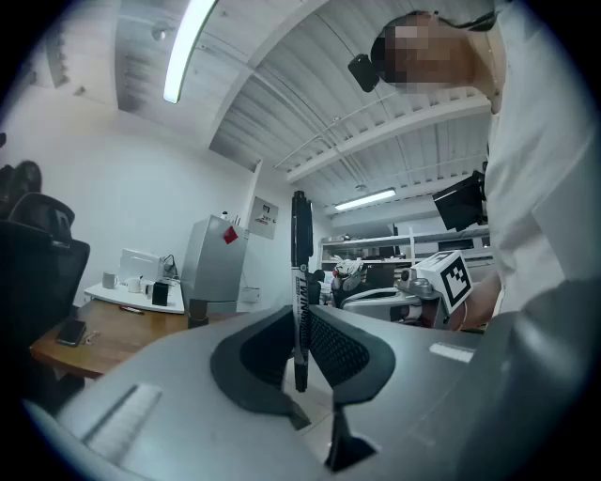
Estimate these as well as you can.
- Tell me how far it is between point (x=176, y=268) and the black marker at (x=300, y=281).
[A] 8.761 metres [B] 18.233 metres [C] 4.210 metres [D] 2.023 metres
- [D]
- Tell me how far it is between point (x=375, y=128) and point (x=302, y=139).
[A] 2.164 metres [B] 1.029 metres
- [B]
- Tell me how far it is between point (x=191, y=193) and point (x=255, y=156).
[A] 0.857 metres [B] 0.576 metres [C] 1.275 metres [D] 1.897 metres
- [C]
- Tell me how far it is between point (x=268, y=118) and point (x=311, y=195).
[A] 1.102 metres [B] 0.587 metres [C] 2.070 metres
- [C]
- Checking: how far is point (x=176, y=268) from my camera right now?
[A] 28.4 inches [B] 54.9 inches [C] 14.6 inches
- [B]
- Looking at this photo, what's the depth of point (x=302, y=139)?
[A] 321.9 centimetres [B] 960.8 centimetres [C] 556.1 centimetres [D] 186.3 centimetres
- [D]
